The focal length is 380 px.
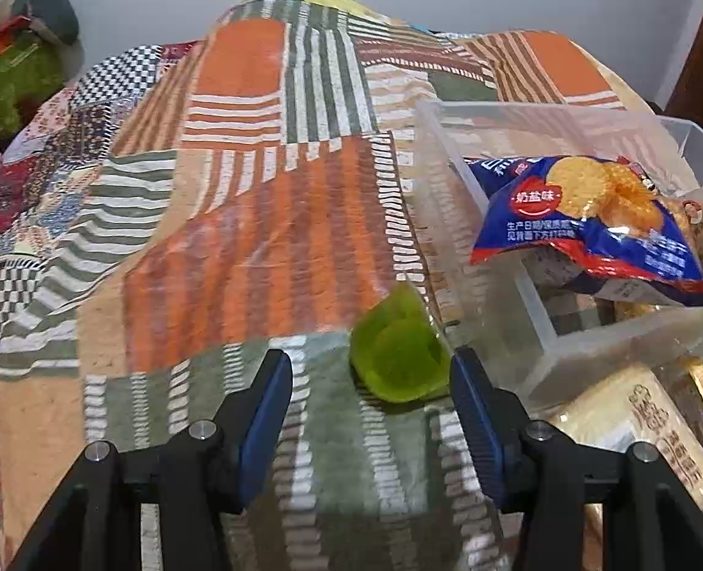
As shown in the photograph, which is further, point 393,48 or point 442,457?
point 393,48

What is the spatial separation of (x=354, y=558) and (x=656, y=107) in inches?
102.23

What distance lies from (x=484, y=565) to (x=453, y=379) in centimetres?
8.8

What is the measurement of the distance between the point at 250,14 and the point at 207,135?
0.914 feet

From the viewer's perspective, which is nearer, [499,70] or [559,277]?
[559,277]

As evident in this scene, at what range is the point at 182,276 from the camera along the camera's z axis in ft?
0.689

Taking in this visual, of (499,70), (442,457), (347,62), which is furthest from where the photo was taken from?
(499,70)

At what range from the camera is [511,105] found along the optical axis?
0.185 m

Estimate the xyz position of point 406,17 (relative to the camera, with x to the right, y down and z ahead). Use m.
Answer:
(0.200, -1.029, 1.170)

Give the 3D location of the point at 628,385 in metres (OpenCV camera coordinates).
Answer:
(0.104, 0.040, 0.111)

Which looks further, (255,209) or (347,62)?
(347,62)

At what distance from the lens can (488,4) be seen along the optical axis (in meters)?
1.119

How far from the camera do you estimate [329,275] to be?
0.200 meters

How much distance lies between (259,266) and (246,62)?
0.372 meters

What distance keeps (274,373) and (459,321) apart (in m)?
0.113

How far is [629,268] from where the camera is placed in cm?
8.8

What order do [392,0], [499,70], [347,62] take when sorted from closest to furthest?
[347,62] < [499,70] < [392,0]

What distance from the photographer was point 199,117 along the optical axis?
38.2 cm

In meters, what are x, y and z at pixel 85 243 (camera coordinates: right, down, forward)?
(-0.240, -0.034, 0.274)

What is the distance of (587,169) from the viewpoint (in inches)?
3.90

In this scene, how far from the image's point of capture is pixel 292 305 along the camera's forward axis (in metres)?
0.188

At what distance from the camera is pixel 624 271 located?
0.089 metres

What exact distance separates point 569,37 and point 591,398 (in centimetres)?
186.2
